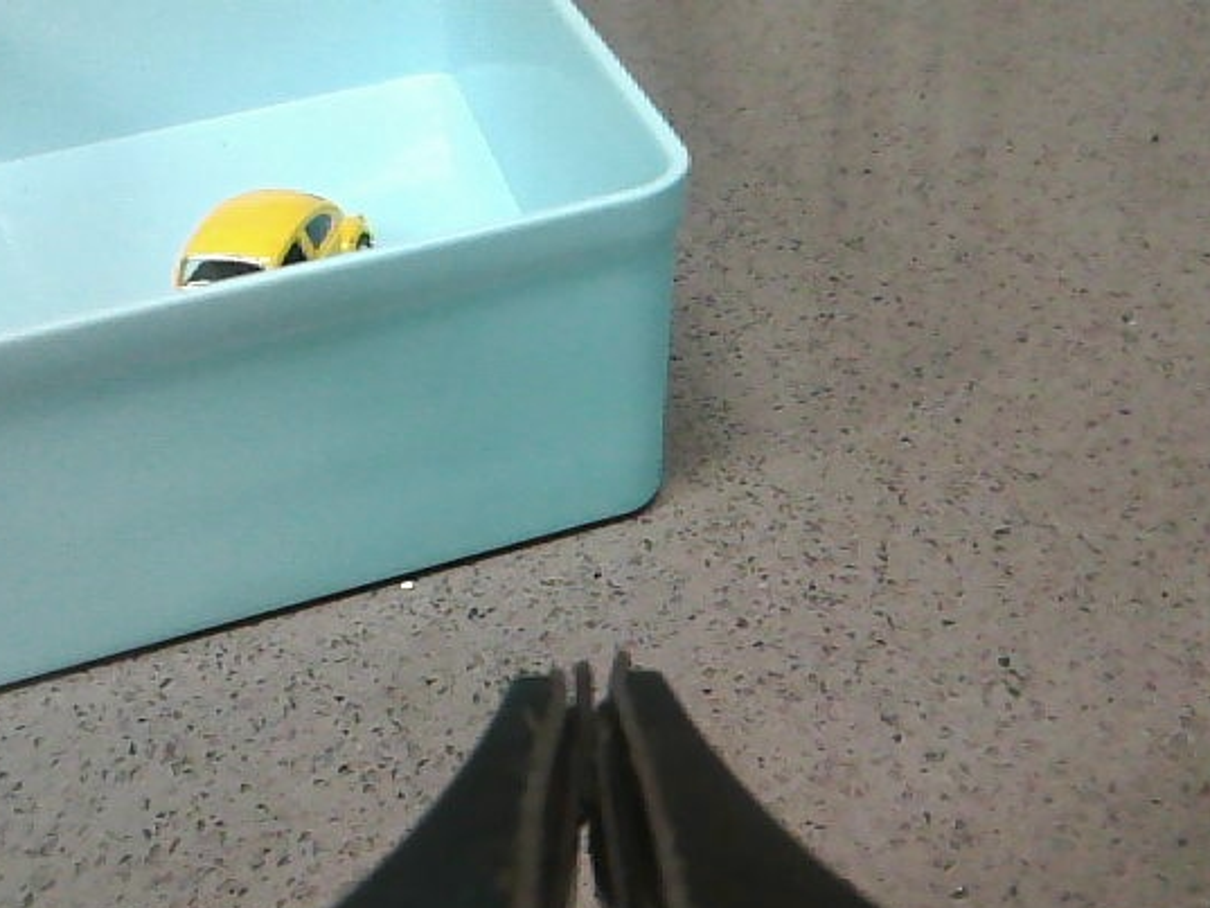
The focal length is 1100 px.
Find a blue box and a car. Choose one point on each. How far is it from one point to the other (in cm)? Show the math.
Blue box: at (116, 463), depth ≈ 23.7 cm
Car: at (271, 226), depth ≈ 35.1 cm
Difference in the image plane ≈ 7.8 cm
Depth difference = 35.1 − 23.7 = 11.4 cm
Total distance = √(difference in the image plane² + depth difference²) = √(7.8² + 11.4²) = 13.8 cm
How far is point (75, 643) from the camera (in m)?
0.274
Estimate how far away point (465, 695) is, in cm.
26.7
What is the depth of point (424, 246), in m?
0.218
